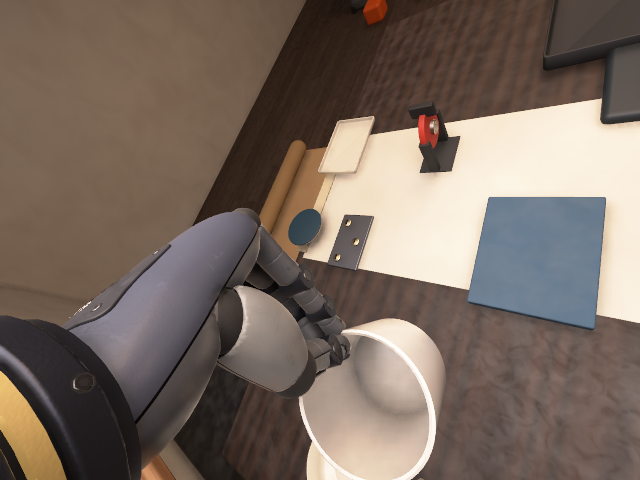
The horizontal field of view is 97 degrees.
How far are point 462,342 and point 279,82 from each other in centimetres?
371.6

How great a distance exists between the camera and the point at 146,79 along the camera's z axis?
2.74 metres

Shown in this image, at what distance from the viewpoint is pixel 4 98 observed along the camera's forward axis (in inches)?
81.58

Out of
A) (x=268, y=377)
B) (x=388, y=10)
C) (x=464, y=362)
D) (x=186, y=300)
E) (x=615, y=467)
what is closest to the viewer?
(x=186, y=300)

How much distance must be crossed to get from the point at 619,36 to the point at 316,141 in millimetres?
2051

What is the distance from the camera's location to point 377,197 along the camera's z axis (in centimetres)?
88.9

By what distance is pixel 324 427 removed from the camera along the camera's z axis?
18.7 cm

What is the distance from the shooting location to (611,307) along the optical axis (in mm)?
494

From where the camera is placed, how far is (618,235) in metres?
0.53

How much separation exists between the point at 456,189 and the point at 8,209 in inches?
120.20

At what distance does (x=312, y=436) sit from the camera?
0.18m

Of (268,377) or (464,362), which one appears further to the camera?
(464,362)

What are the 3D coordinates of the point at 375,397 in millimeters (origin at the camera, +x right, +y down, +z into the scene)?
(47, 133, 239)

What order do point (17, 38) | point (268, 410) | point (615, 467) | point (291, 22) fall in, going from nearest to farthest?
point (615, 467) < point (268, 410) < point (17, 38) < point (291, 22)

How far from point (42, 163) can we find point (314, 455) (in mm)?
2941

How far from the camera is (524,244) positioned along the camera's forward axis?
59.0 cm

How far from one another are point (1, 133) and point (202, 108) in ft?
5.42

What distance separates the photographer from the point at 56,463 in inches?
1.80

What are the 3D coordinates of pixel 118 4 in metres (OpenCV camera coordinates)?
(-1.791, -2.094, 2.519)

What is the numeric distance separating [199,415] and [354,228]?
2.788 ft

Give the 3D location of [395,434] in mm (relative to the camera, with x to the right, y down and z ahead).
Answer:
(53, 137, 200)

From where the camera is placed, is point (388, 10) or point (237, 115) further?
point (237, 115)

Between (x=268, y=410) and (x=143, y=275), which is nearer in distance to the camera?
(x=143, y=275)
